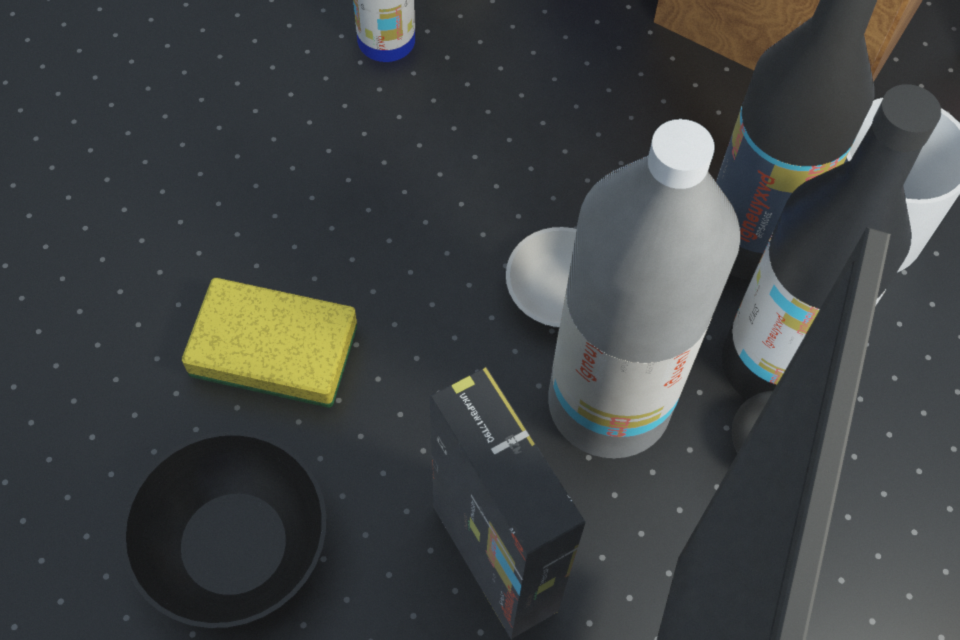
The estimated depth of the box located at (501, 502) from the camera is 64.4 centimeters.
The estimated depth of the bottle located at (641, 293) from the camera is 65.2 centimeters.
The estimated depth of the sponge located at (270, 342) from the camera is 86.5 centimeters.
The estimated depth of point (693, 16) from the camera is 100.6 centimeters.
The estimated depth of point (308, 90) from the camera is 99.8 centimeters.
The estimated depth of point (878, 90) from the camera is 101.0 centimeters.
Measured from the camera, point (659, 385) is 75.6 centimeters away.
